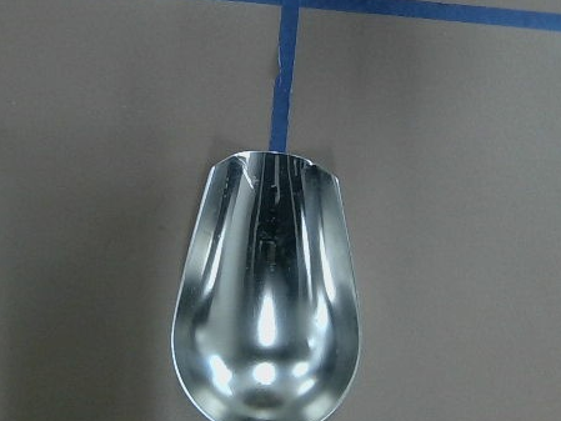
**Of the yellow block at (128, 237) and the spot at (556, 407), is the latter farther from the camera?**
no yellow block in view

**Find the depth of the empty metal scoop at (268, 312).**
approximately 30.7 centimetres

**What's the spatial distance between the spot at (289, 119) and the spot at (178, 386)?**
approximately 16.7 centimetres

